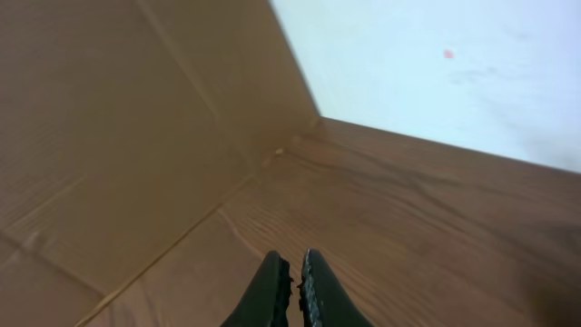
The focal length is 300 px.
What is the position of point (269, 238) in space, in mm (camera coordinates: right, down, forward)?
(-41, 129, 513)

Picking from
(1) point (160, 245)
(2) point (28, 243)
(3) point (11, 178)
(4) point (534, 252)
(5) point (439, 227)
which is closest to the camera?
(4) point (534, 252)

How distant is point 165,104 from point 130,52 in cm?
9.8

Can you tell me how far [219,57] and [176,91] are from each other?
0.104 metres

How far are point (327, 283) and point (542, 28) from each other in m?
0.383

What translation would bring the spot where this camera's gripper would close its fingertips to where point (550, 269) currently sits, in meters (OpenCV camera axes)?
(0.274, 0.078, 0.214)

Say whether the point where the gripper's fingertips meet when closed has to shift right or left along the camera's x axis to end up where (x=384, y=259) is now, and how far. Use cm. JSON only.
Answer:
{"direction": "right", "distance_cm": 12.4}

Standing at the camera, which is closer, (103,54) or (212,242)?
(103,54)

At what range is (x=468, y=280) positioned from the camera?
33.5 cm

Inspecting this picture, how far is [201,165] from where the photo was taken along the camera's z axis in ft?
1.979

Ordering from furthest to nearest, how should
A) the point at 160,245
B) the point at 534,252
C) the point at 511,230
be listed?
the point at 160,245
the point at 511,230
the point at 534,252

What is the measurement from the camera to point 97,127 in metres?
0.481

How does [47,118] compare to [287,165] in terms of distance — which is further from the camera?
[287,165]

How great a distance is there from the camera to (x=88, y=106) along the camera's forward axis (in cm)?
46.7

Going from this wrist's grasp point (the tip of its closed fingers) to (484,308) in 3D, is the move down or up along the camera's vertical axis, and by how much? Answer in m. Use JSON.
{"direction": "down", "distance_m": 0.119}

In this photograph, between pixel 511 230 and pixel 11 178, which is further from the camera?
pixel 11 178

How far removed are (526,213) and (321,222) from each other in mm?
276

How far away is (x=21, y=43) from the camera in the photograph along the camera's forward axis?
0.405 m

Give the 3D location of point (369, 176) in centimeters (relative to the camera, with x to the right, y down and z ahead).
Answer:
(13.6, 2.3, 52.1)

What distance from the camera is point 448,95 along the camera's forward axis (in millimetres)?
437

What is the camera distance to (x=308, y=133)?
0.720 metres

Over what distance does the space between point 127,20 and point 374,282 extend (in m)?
0.540

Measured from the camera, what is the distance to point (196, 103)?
564mm

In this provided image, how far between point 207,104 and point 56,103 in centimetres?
23.4

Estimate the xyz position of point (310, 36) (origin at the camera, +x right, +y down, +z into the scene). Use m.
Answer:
(0.035, -0.249, 0.576)

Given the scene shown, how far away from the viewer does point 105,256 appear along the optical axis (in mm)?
541

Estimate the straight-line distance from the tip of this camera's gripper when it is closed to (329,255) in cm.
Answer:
36.0
